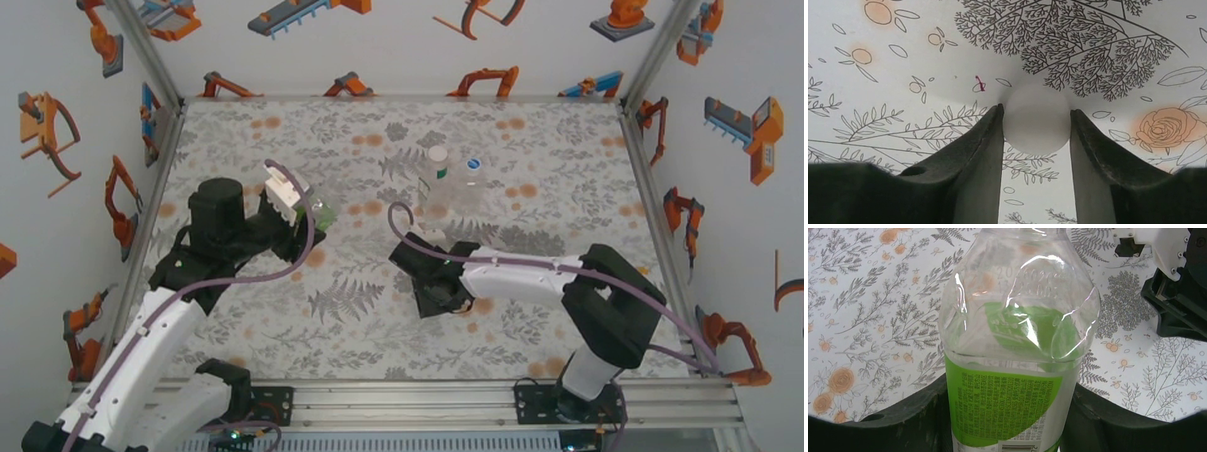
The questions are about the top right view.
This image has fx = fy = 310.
Relative to the camera, the white cap @ <1034, 114> sits at a depth of 13.7 centimetres.
